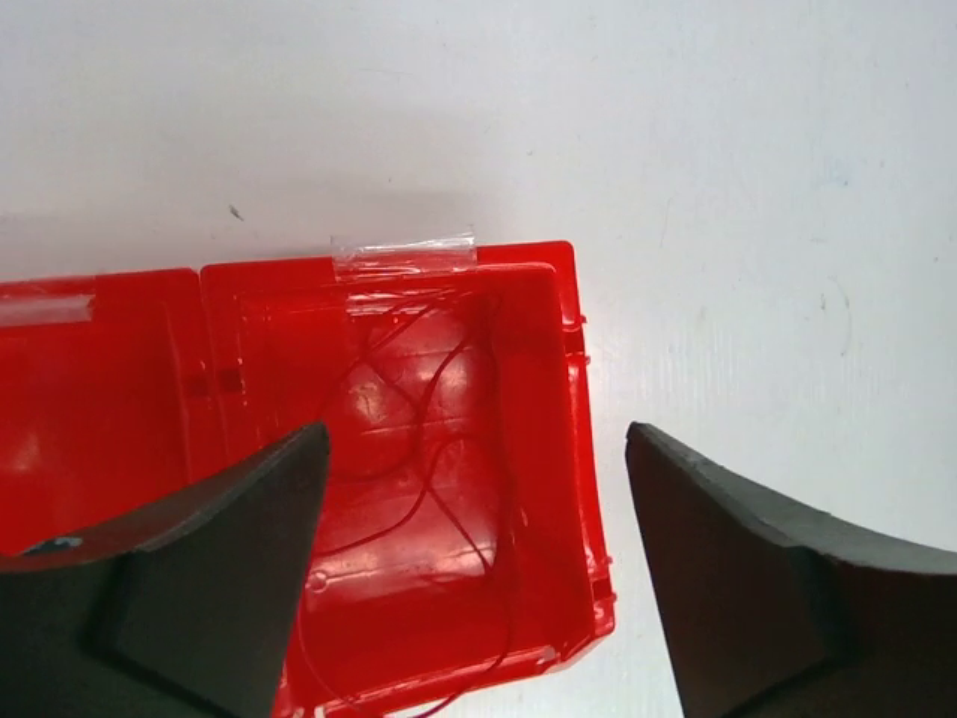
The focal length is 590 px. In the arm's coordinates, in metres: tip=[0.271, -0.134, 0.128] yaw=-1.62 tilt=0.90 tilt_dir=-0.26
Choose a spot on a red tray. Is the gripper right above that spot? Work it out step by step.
Red tray: at (456, 579)
Spot straight below the gripper: (410, 402)
Gap right in the picture ≈ 0.021 m
Gap up in the picture ≈ -0.083 m
Picture right, in the arm's axes = (cos(yaw), sin(yaw)) = (cos(-1.62), sin(-1.62)) = (-0.049, -0.999)
Picture up, in the arm's axes = (-sin(yaw), cos(yaw)) = (0.999, -0.049)
Move = gap right × picture right + gap up × picture up = 0.021 × (-0.049, -0.999) + (-0.083) × (0.999, -0.049) = (-0.084, -0.017) m
Goal = tip + move = (0.271, -0.134) + (-0.084, -0.017) = (0.187, -0.151) m
Length of the move = √((-0.084)² + (-0.017)²) = 0.086 m
Lined up (within 0.02 m)? 0.086 ≥ 0.02, so no
